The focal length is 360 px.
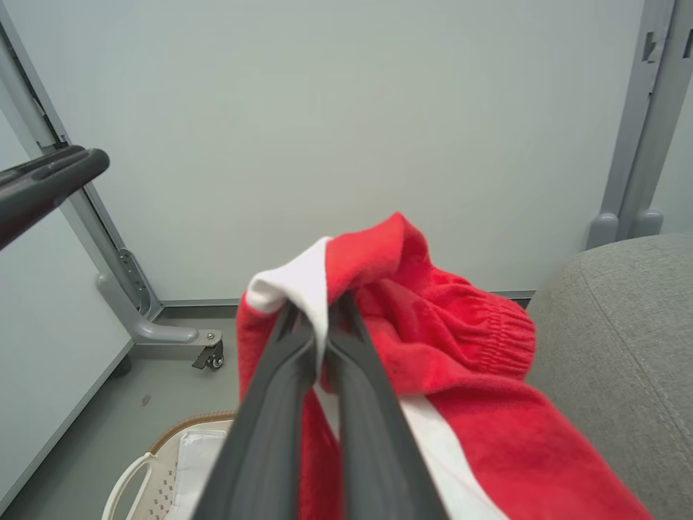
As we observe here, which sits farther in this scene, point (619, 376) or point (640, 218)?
point (640, 218)

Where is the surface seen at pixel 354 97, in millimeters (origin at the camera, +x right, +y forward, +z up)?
(12, 553, 254)

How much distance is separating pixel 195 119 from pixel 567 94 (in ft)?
1.912

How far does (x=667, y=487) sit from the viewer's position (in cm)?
21.8

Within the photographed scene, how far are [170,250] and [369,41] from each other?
57.9 centimetres

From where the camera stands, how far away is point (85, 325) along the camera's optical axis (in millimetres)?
621

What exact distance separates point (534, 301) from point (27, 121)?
83.1 cm

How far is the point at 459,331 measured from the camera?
0.404ft

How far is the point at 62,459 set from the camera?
0.600 metres

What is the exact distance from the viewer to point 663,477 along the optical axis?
0.730 feet

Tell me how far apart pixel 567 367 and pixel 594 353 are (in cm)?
2.8

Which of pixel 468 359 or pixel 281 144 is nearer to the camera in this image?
pixel 468 359

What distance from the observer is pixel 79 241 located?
61.5 centimetres

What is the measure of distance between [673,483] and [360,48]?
55.9 cm

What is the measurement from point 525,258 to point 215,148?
1.976 ft

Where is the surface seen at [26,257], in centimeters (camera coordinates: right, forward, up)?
(-52.3, 51.4, 0.4)

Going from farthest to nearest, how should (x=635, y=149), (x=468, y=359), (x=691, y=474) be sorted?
(x=635, y=149), (x=691, y=474), (x=468, y=359)

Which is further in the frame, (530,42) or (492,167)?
(492,167)

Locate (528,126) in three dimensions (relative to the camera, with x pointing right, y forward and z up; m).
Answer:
(0.273, 0.557, 0.201)

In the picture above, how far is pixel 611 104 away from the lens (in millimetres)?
530

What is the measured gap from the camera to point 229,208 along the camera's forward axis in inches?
26.94

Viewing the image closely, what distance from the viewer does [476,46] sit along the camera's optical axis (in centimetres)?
50.5

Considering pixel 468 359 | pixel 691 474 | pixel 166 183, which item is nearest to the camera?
pixel 468 359
